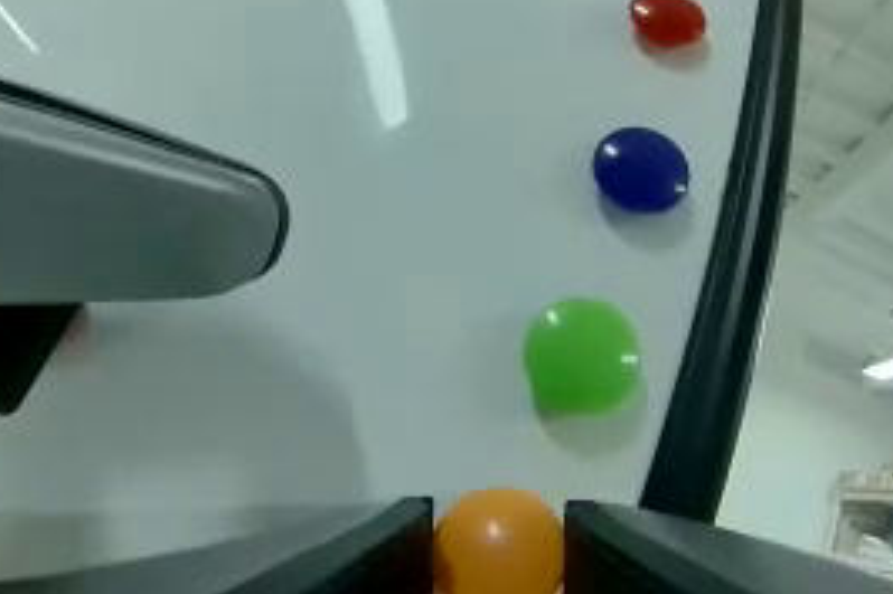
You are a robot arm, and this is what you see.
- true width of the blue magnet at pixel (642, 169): 3 cm
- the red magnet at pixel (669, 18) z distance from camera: 17 cm
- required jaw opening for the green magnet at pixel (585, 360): 3 cm
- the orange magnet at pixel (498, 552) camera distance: 10 cm
